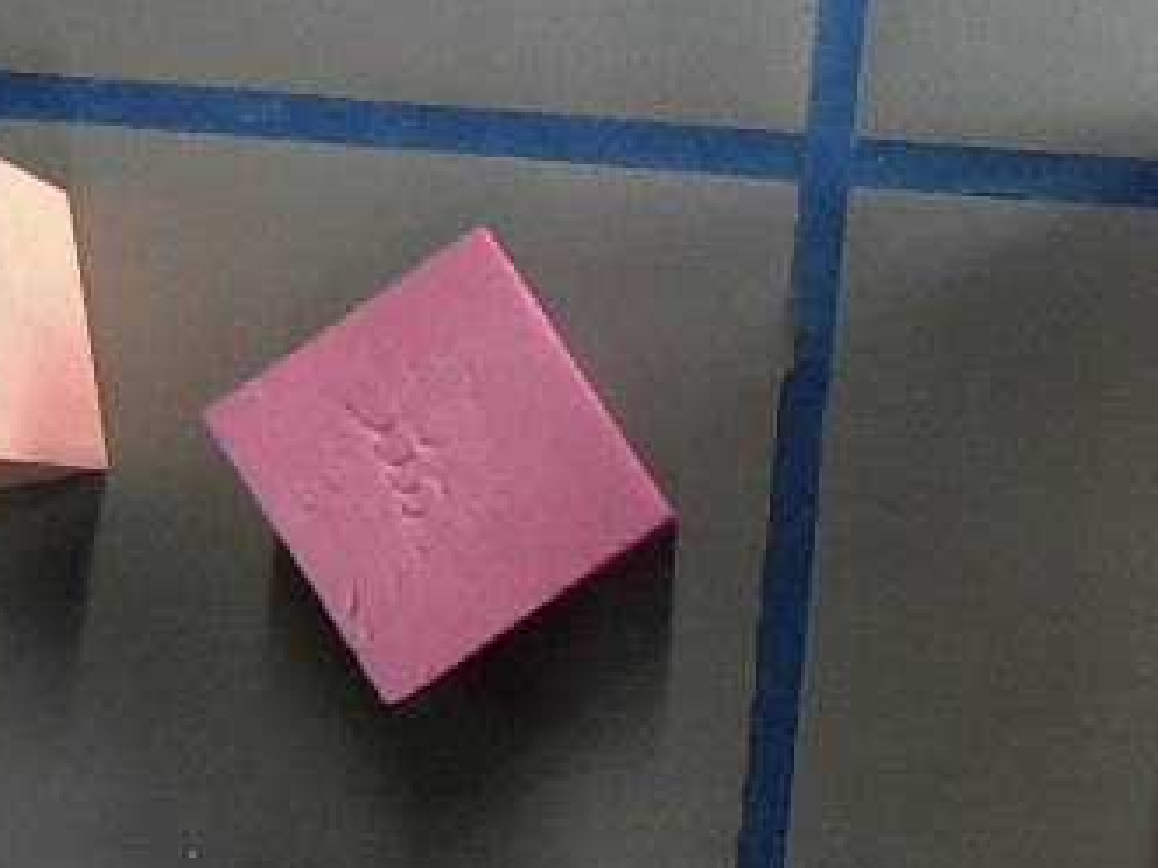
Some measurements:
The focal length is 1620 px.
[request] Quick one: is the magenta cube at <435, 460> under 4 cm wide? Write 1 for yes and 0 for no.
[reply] 0
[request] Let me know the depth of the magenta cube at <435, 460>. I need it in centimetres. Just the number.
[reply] 28.2
